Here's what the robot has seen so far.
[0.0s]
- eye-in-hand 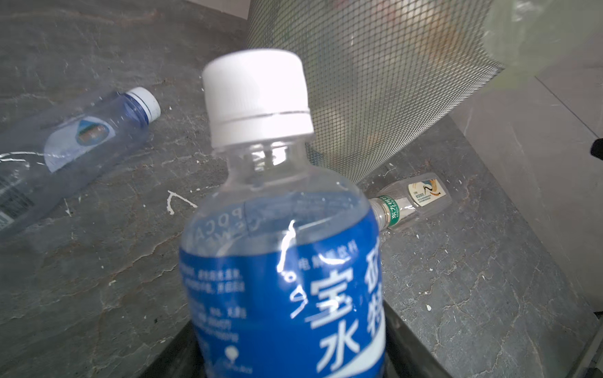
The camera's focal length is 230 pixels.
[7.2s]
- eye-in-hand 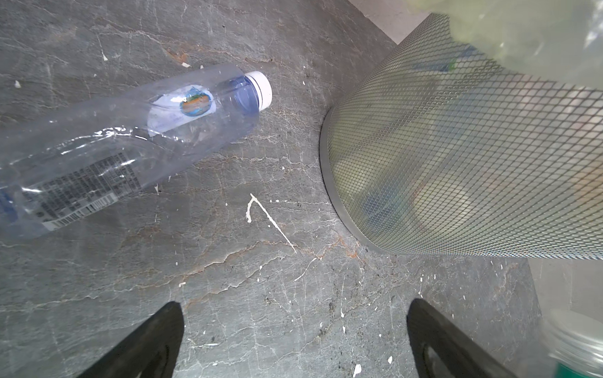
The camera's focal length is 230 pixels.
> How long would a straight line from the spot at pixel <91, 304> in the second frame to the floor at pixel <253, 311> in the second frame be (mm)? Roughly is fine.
The floor at pixel <253, 311> in the second frame lies at a distance from the spot at pixel <91, 304> in the second frame of about 107 millimeters.
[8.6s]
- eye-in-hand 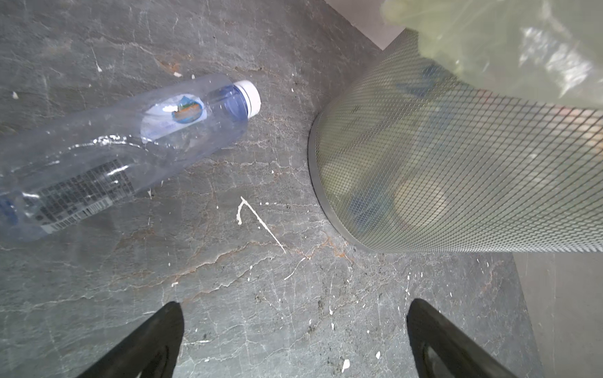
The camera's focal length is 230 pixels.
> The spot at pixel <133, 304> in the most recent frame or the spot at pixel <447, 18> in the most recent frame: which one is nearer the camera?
For the spot at pixel <133, 304> in the most recent frame versus the spot at pixel <447, 18> in the most recent frame, closer to the camera is the spot at pixel <447, 18> in the most recent frame.
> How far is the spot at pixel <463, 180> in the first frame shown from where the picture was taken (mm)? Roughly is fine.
The distance from the camera to the spot at pixel <463, 180> in the first frame shown is 535 millimeters.
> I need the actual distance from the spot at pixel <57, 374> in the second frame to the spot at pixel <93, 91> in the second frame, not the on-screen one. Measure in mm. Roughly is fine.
Between the spot at pixel <57, 374> in the second frame and the spot at pixel <93, 91> in the second frame, the distance is 169 millimeters.
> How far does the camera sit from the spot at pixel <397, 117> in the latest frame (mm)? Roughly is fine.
The camera sees the spot at pixel <397, 117> in the latest frame at a depth of 195 millimeters.
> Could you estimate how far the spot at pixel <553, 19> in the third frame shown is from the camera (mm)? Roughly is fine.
The spot at pixel <553, 19> in the third frame shown appears at a camera distance of 79 millimeters.
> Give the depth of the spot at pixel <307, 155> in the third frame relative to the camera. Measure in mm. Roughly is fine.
The z-distance from the camera to the spot at pixel <307, 155> in the third frame is 290 millimeters.
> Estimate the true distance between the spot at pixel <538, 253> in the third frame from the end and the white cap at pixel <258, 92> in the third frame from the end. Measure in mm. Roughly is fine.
A straight line from the spot at pixel <538, 253> in the third frame from the end to the white cap at pixel <258, 92> in the third frame from the end would be 713 millimeters long.
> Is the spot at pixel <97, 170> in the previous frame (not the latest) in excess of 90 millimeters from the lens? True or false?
true
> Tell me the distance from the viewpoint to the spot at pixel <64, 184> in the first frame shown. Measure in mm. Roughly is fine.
The z-distance from the camera to the spot at pixel <64, 184> in the first frame shown is 174 millimeters.
